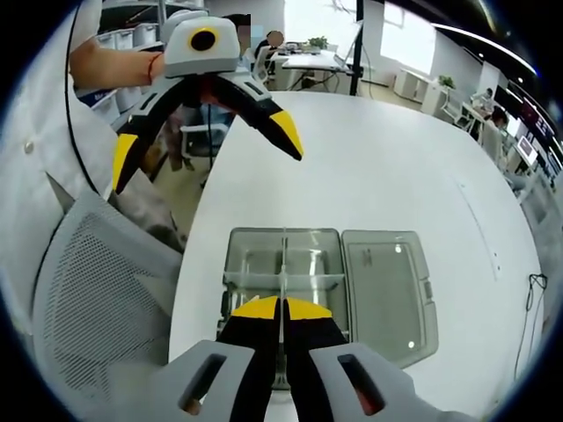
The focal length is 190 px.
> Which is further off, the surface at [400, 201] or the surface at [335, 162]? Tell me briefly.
Looks like the surface at [335, 162].
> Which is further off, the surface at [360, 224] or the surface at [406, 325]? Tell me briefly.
Looks like the surface at [360, 224].
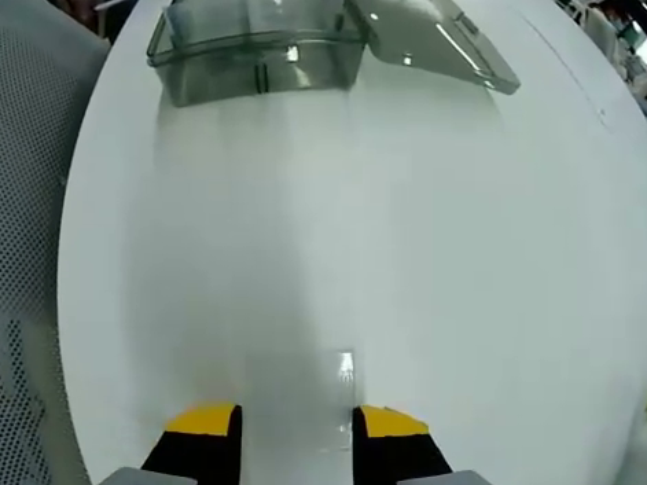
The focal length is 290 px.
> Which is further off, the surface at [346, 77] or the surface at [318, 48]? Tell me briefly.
Looks like the surface at [346, 77].
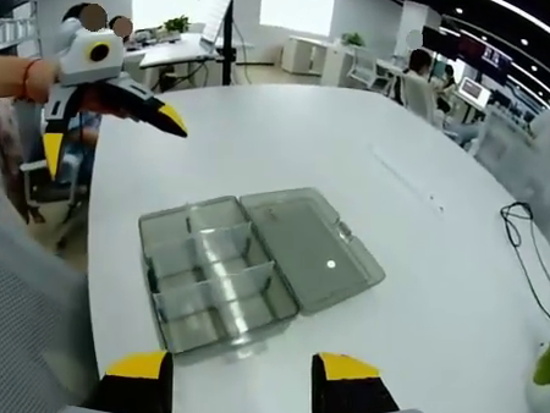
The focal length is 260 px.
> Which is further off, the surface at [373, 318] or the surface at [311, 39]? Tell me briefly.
Looks like the surface at [311, 39].
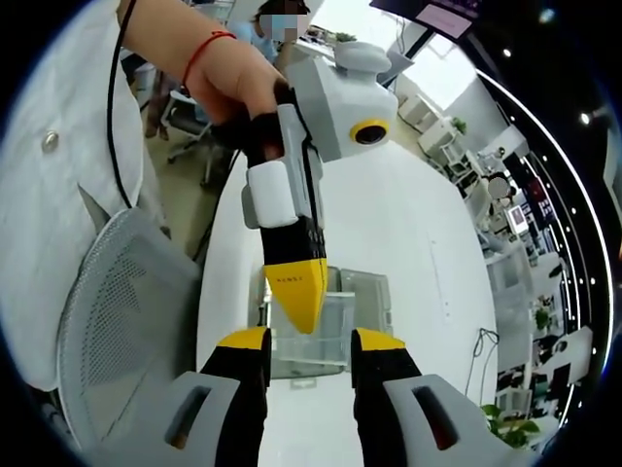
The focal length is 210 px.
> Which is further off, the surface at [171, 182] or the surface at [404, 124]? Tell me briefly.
Looks like the surface at [404, 124].
